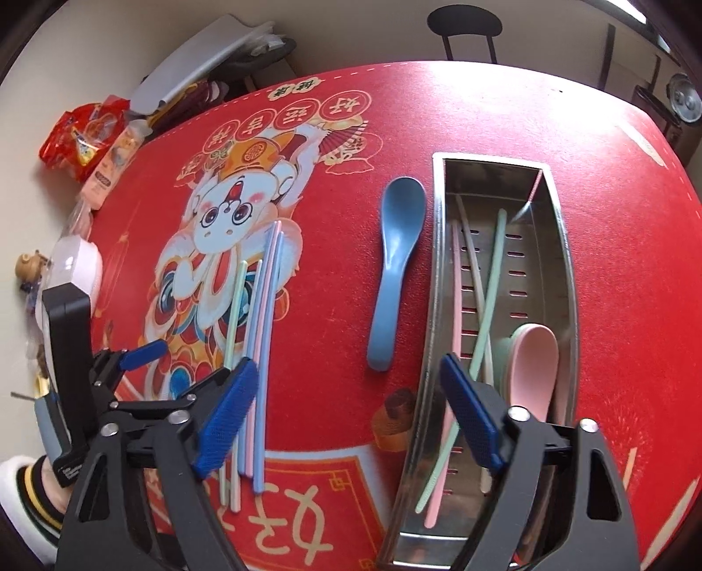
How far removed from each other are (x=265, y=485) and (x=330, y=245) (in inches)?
8.09

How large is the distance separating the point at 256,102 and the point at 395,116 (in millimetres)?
280

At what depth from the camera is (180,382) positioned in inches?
8.71

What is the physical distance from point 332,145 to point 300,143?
47 mm

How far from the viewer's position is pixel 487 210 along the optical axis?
0.195 meters

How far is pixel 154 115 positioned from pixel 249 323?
0.797 meters

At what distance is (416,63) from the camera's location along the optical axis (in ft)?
1.022

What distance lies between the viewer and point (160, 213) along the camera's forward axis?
0.337 metres

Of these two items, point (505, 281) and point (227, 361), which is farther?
point (227, 361)

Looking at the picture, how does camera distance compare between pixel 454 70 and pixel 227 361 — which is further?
pixel 454 70

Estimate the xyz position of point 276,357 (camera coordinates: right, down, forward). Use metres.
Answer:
(-0.054, 0.051, 0.203)

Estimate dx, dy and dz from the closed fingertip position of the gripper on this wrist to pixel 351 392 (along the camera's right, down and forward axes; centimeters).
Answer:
(0.3, 3.3, 5.0)

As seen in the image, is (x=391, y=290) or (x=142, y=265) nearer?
(x=391, y=290)

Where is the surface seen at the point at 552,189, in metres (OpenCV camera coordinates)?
(0.151, -0.074, 0.144)

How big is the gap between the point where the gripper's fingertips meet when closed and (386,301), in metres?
0.060

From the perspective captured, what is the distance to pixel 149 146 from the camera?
0.502 metres

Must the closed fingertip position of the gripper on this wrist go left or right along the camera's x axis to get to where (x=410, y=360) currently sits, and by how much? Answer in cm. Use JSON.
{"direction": "right", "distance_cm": 4.3}

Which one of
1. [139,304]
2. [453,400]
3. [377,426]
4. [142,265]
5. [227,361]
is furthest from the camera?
[142,265]

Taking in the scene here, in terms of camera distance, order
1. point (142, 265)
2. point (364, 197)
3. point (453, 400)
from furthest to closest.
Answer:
point (142, 265) > point (364, 197) > point (453, 400)

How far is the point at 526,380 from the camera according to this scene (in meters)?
0.127

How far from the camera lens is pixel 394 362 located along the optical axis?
0.179 metres

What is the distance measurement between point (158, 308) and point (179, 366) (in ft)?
0.279

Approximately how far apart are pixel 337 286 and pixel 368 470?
13.9 cm

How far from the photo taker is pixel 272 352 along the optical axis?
0.206 metres

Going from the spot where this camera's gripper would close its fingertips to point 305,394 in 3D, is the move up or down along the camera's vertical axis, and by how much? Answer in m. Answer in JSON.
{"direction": "down", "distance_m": 0.038}

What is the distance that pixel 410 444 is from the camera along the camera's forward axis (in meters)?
0.122

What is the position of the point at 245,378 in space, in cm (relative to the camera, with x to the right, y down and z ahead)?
(-4.1, 3.5, 10.2)
